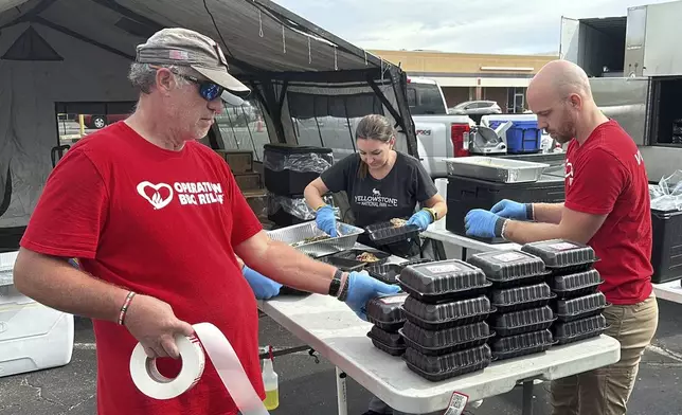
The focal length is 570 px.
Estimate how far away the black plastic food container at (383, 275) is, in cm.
271.3
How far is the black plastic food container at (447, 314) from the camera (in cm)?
171.1
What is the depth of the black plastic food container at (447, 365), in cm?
172.9
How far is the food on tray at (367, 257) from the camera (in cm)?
306.8
